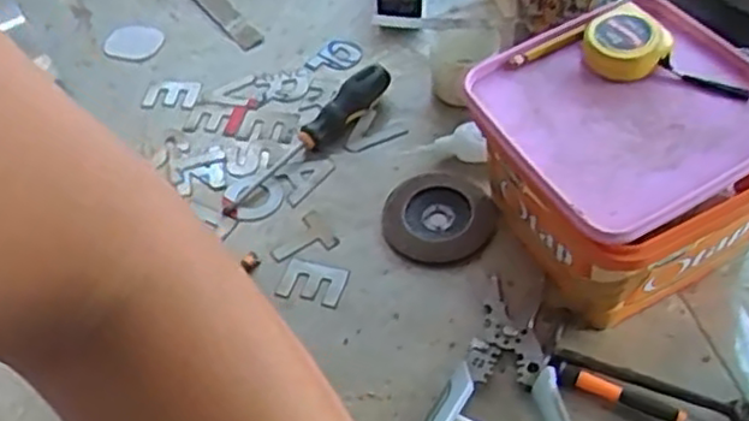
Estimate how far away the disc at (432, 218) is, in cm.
66.6
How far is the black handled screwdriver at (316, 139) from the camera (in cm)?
71.2
